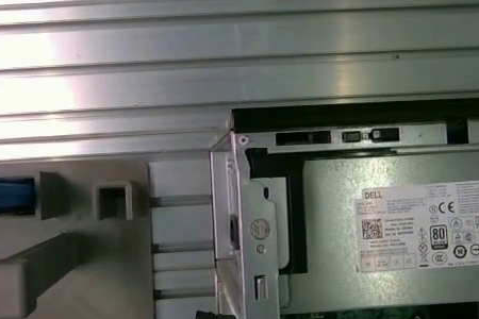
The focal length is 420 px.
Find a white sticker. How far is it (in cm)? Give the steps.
Position in the image: (439, 224)
Opposite edges: (428, 185), (434, 267)
Span in the image = √((434 - 428)² + (267 - 185)²) = 82 px
Physical span ≈ 4.1 cm
Distance = focal length · physical span / span in the image = 420 · 4.1 / 82 = 21.0 cm
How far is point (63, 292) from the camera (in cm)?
35.5
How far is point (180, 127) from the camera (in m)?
0.368
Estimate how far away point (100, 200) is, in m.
0.323
